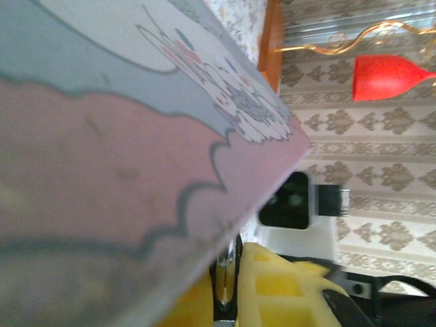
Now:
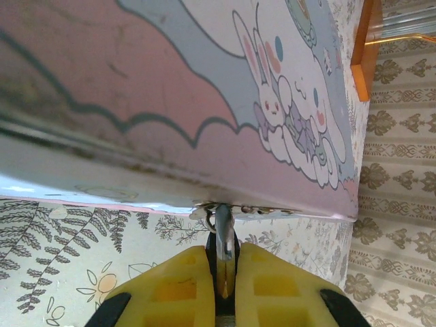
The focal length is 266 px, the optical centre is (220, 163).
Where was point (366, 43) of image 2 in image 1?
[269, 52]
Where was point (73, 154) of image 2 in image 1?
moved
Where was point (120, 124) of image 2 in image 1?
moved
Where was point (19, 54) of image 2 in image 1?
moved
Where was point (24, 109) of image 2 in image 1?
moved
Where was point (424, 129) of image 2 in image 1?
[323, 128]
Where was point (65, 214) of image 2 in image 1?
out of view
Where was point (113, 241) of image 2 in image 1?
out of view
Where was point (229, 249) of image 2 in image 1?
moved
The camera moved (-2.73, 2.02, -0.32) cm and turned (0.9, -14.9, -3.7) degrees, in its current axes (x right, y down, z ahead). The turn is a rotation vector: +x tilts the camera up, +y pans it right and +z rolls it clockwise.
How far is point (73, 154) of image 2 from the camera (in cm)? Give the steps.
Match in image 1: it moved, so can't triangulate
Depth ≈ 3.3 cm
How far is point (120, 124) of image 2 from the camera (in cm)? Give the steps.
Match in image 1: it moved, so can't triangulate
Depth ≈ 3.6 cm
